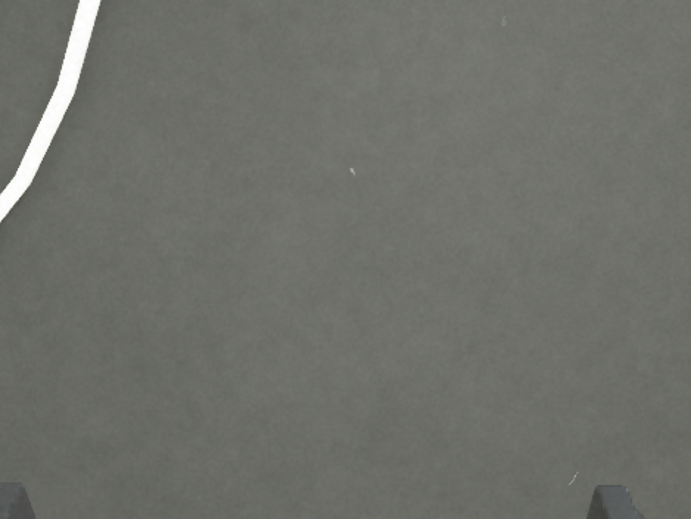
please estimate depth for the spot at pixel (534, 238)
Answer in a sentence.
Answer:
The camera sees the spot at pixel (534, 238) at a depth of 20 cm.
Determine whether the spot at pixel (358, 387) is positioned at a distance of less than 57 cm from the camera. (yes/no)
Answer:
Yes.
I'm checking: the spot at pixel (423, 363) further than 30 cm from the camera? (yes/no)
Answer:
No.
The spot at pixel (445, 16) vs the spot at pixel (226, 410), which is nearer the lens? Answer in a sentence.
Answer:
Comparing how far the spot at pixel (445, 16) and the spot at pixel (226, 410) are from the camera, the nearer is the spot at pixel (445, 16).
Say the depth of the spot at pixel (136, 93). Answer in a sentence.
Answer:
In this image, the depth of the spot at pixel (136, 93) is roughly 18 cm.
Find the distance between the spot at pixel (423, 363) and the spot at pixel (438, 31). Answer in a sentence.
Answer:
The distance of the spot at pixel (423, 363) from the spot at pixel (438, 31) is about 11 cm.
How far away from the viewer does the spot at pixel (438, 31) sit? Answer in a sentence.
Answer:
From the lens, the spot at pixel (438, 31) is about 17 cm away.
